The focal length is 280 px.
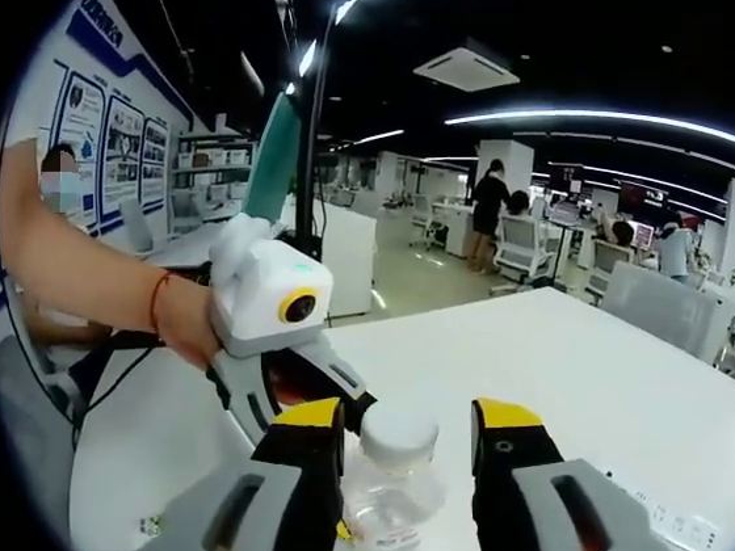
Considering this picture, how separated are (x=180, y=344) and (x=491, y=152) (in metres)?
5.23

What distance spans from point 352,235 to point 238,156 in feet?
10.00

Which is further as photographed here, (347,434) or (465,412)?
(465,412)

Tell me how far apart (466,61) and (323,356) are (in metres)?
3.18

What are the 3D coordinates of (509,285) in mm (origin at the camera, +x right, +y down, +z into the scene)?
(1606, 111, 2842)

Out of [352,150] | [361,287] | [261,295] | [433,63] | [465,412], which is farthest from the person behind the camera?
[352,150]

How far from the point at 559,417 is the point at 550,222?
3.14 metres

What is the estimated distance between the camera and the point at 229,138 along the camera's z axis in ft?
11.60

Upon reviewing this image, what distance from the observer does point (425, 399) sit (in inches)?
13.26

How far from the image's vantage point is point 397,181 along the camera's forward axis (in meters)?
4.89

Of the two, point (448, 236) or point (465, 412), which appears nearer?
point (465, 412)

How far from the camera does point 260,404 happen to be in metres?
0.14

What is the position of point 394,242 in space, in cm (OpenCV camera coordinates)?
(43.1, -54.2, 443.2)

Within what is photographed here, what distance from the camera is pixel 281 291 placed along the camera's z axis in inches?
5.75

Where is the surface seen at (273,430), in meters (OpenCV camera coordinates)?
(-0.033, 0.051, 0.078)

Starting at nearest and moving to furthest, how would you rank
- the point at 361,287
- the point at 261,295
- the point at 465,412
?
the point at 261,295
the point at 465,412
the point at 361,287

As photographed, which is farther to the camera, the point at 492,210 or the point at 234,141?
the point at 234,141

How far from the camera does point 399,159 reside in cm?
478.7

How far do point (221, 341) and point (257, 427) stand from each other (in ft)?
0.20

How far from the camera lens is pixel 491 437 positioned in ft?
0.25

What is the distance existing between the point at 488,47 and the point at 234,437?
3.31m

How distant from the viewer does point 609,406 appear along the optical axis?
26.6 cm

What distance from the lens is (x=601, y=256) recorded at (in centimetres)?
171.4
